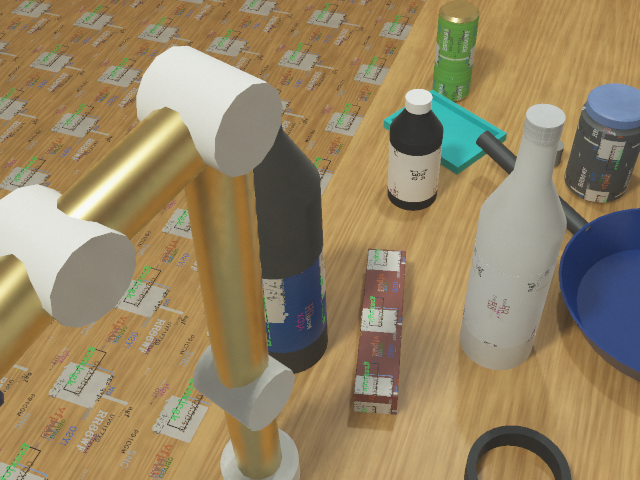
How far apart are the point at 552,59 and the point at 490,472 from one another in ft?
2.243

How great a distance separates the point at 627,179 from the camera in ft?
3.089

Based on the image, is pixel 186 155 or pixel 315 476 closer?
pixel 186 155

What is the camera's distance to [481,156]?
1.027 meters

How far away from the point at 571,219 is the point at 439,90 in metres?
0.309

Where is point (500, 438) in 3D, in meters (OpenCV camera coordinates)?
(0.170, 0.187, 0.736)

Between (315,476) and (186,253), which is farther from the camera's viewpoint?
(186,253)

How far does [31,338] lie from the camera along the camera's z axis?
1.273ft

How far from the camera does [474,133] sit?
105.7 cm

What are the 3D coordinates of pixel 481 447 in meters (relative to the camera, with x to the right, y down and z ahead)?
(0.149, 0.192, 0.722)

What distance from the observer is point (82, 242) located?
379 mm

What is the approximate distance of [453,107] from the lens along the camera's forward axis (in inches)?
42.72

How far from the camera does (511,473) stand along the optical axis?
2.394 ft

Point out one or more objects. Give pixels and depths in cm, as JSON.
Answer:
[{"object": "jar", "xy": [605, 144], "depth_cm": 89.3}, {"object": "can", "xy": [455, 49], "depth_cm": 104.2}]

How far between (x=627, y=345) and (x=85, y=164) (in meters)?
1.509

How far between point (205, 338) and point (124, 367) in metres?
0.169

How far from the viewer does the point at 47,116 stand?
6.943ft

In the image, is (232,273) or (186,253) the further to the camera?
(186,253)
